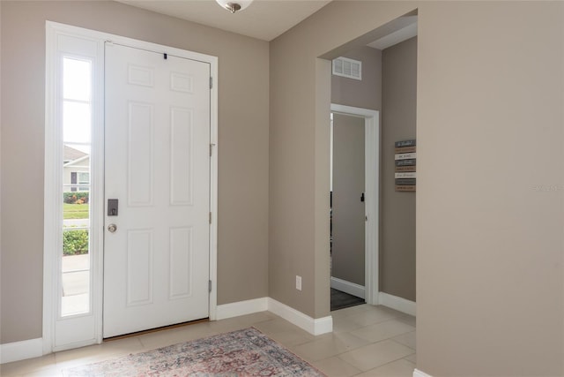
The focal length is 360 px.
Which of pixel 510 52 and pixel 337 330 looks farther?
pixel 337 330

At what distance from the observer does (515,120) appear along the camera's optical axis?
69.7 inches

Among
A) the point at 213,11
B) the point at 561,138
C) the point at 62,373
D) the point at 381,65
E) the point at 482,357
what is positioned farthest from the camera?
the point at 381,65

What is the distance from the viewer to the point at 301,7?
304cm

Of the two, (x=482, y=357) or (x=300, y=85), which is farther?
(x=300, y=85)

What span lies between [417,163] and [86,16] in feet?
9.13

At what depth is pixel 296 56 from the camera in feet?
11.1

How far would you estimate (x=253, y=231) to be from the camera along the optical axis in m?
3.69

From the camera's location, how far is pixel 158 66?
3160 millimetres

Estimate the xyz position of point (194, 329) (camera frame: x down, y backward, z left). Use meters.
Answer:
(1.26, -3.18, 0.78)

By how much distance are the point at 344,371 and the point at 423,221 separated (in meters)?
1.17

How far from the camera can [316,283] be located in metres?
3.14

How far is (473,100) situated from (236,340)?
246 centimetres

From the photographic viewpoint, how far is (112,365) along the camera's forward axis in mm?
2502

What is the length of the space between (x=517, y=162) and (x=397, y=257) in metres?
2.25

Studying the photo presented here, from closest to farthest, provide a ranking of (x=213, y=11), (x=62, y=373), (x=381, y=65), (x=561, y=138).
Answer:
(x=561, y=138)
(x=62, y=373)
(x=213, y=11)
(x=381, y=65)

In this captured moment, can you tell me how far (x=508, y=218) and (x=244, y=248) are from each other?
243 cm

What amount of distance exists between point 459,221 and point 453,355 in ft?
2.53

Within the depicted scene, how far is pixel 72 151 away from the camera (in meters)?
2.81

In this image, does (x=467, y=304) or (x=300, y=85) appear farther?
(x=300, y=85)

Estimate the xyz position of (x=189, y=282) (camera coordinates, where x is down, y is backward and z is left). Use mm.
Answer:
(881, -3320, 861)

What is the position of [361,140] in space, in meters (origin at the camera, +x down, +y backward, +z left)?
(-0.57, -4.22, -0.95)

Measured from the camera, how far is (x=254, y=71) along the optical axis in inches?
145
